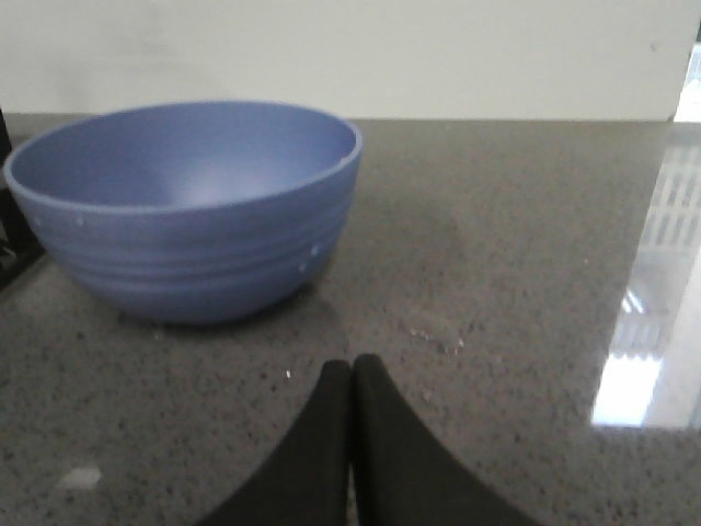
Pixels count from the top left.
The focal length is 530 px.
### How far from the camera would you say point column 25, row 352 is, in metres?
around 0.229 m

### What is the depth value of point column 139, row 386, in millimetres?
around 211 mm

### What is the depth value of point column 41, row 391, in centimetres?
around 20.9 cm

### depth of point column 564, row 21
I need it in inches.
around 20.4 in

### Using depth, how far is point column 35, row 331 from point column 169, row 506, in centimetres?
around 12.2 cm

